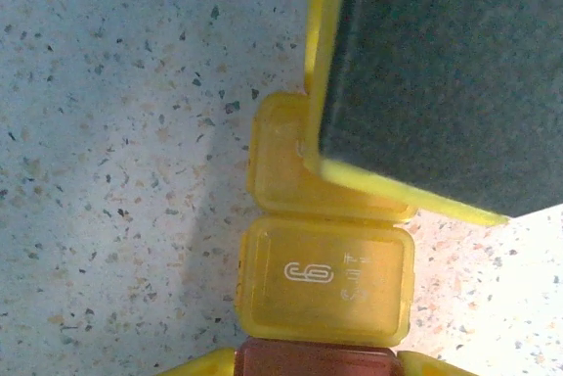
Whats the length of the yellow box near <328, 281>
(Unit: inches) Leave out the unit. 1.6
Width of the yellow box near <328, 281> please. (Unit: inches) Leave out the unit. 1.1
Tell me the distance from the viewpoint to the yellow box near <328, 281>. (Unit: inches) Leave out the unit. 3.5
